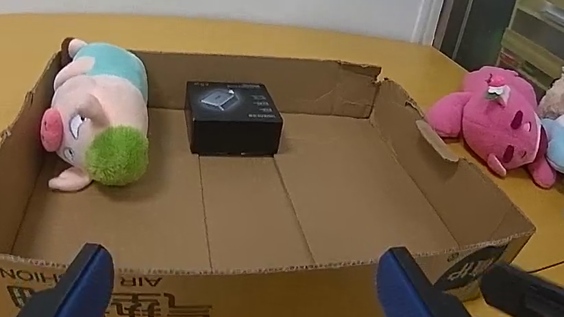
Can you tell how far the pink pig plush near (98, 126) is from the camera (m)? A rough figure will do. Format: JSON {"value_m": 0.35}
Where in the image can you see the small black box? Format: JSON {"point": [235, 118]}
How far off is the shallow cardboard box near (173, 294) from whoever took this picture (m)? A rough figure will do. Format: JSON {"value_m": 0.23}
